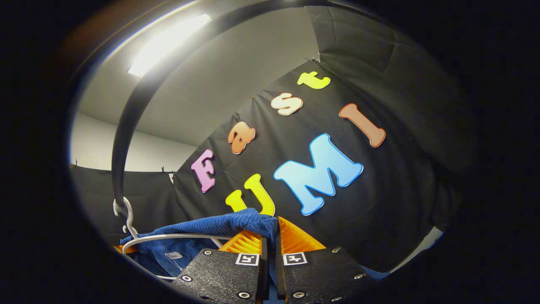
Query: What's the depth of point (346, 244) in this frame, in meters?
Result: 0.365 m
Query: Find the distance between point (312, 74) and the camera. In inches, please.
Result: 32.1 in
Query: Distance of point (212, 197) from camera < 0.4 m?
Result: No
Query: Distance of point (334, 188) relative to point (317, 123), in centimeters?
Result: 37.1 cm
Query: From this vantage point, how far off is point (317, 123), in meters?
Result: 0.646 m
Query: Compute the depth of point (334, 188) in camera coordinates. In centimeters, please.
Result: 48.0 cm
